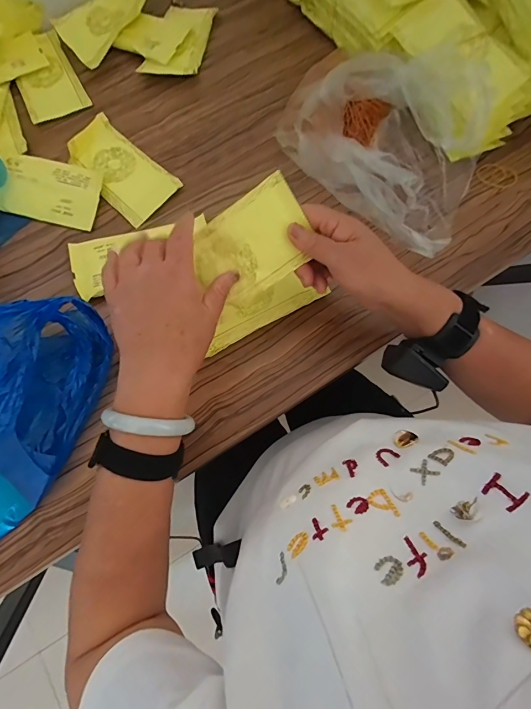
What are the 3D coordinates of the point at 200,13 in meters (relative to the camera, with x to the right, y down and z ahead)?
(-0.101, -0.531, 0.590)

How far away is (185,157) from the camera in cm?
52.4

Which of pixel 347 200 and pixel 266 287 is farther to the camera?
pixel 347 200

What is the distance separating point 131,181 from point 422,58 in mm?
375

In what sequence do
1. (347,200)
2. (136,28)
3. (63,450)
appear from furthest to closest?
(136,28)
(347,200)
(63,450)

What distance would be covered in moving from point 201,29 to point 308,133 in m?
0.323

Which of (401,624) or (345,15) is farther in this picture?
(345,15)

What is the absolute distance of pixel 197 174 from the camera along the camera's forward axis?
1.689 feet

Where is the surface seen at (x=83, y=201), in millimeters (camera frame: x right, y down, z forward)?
(-239, -200, 496)

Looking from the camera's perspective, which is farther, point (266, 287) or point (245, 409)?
point (245, 409)

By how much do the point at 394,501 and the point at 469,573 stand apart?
70mm

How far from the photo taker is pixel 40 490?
380mm

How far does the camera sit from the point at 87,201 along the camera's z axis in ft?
1.632

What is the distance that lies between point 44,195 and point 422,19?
53.2cm

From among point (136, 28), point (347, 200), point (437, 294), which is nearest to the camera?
point (437, 294)

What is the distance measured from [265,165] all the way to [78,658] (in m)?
0.551

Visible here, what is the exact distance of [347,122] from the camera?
20.40 inches

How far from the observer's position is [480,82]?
0.392 metres

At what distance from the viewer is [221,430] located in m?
0.408

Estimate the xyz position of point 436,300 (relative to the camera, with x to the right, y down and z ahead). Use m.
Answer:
(0.156, -0.049, 0.347)

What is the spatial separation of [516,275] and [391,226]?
529mm

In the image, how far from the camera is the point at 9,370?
36.9 centimetres

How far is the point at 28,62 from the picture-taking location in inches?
22.06
